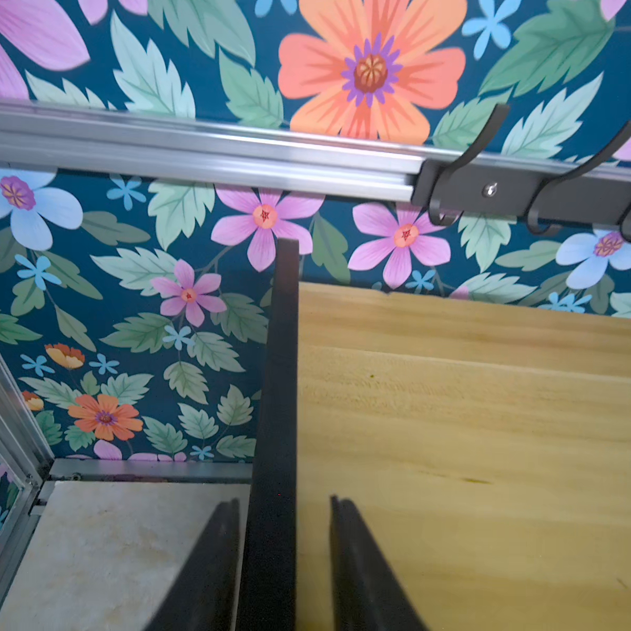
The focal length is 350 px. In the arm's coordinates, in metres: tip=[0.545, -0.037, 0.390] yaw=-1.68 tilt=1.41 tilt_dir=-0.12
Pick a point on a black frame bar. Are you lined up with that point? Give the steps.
Black frame bar: at (277, 382)
Spot straight below the gripper: (290, 517)
Error right in the image ≈ -0.006 m
Error up in the image ≈ 0.043 m
Image right, in the arm's axes = (cos(yaw), sin(yaw)) = (cos(-1.68), sin(-1.68)) = (-0.109, -0.994)
Image up, in the arm's axes = (-sin(yaw), cos(yaw)) = (0.994, -0.109)
Move = error right × image right + error up × image up = -0.006 × (-0.109, -0.994) + 0.043 × (0.994, -0.109) = (0.043, 0.001) m
Target = tip + move = (0.545, -0.037) + (0.043, 0.001) = (0.588, -0.036) m
Length of the move = √(0.043² + 0.001²) = 0.043 m
Lined up (within 0.02 m)? 0.043 ≥ 0.02, so no
